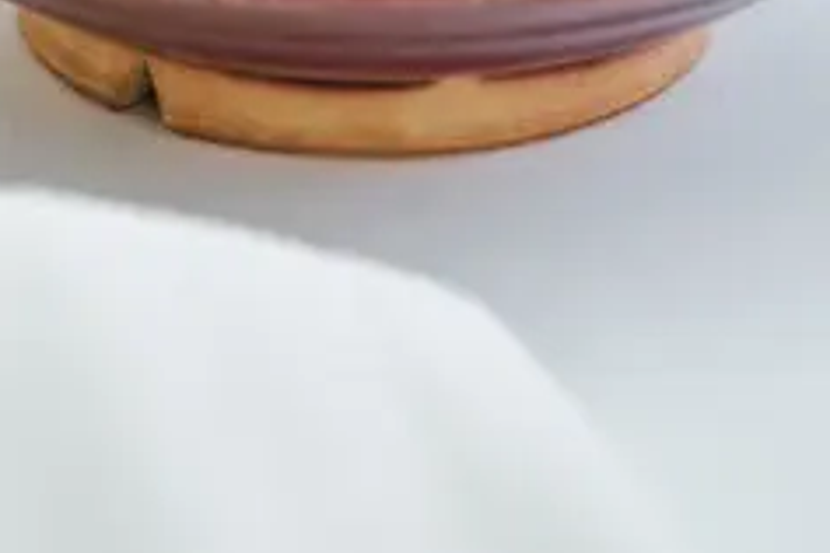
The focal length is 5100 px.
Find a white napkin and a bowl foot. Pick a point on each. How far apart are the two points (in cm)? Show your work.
White napkin: at (43, 442), depth ≈ 69.1 cm
Bowl foot: at (355, 106), depth ≈ 79.3 cm
Gap in the image plane ≈ 5.8 cm
Depth gap = 79.3 − 69.1 = 10.2 cm
Distance = √(gap in the image plane² + depth gap²) = √(5.8² + 10.2²) = 11.7 cm
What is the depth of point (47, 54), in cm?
83.0
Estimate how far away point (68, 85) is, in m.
0.823
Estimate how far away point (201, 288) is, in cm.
71.0
